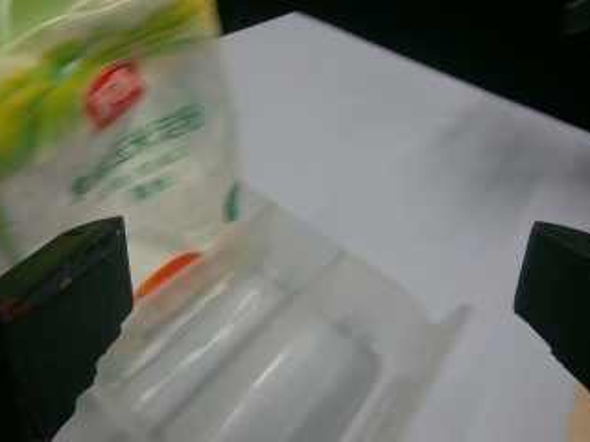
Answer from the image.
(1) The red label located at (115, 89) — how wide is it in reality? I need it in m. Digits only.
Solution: 0.016
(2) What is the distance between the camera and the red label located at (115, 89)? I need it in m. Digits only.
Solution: 0.156
